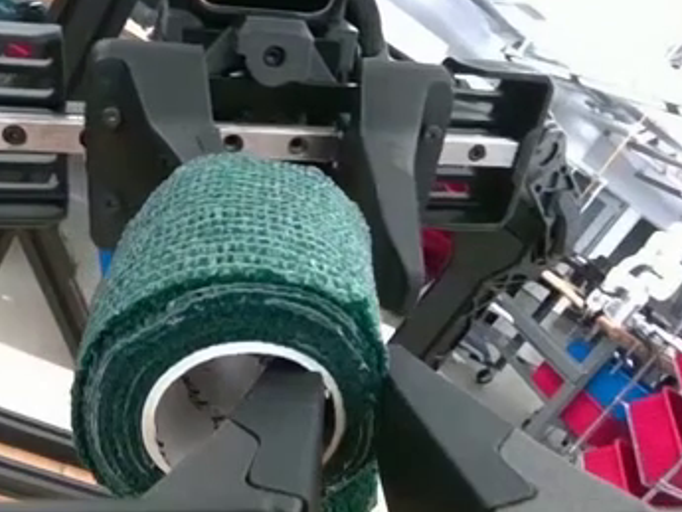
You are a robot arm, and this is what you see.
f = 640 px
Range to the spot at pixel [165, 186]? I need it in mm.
I'd say 111 millimetres.
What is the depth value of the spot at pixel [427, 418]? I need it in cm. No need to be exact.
It's roughly 8 centimetres from the lens.
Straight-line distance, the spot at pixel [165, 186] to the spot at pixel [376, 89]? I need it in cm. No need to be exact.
I'd say 8 centimetres.
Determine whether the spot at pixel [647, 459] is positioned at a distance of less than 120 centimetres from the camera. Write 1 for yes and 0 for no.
0
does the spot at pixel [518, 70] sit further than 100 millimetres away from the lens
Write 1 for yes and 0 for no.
1
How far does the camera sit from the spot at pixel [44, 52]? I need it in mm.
Maybe 173 millimetres.
